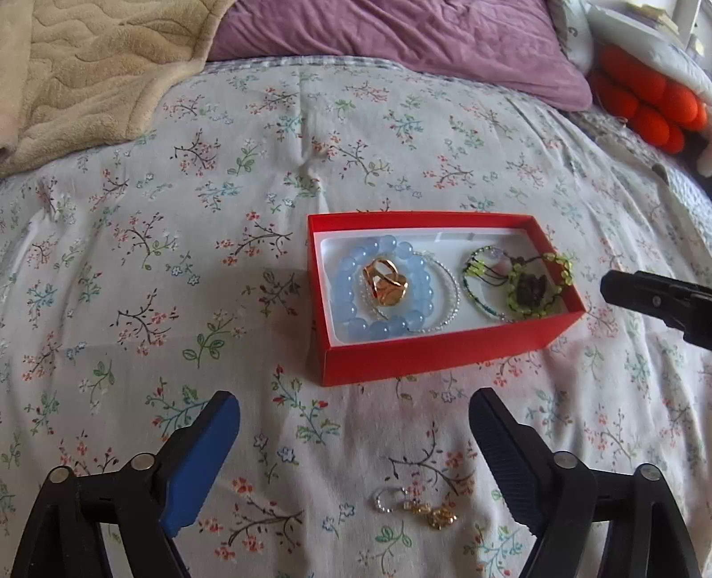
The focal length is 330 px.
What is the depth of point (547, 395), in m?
0.207
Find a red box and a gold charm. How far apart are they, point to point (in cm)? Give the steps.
Red box: pixel (389, 358), depth ≈ 17.6 cm
Gold charm: pixel (386, 287), depth ≈ 19.4 cm
Offset in the image plane ≈ 3.9 cm
Depth offset = 19.4 - 17.6 = 1.8 cm
Distance = √(offset in the image plane² + depth offset²) = √(3.9² + 1.8²) = 4.3 cm
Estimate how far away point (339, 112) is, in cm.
32.0
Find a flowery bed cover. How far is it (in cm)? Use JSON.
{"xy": [154, 278], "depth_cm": 22.0}
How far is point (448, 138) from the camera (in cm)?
34.0
